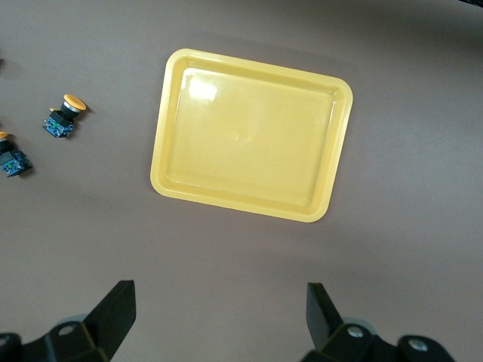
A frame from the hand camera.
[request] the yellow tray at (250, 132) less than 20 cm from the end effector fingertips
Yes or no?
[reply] No
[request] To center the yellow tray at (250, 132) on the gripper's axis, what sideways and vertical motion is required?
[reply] 2.9 cm to the right; 10.8 cm up
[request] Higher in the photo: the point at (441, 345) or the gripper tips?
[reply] The gripper tips
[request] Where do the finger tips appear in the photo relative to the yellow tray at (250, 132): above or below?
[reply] Below
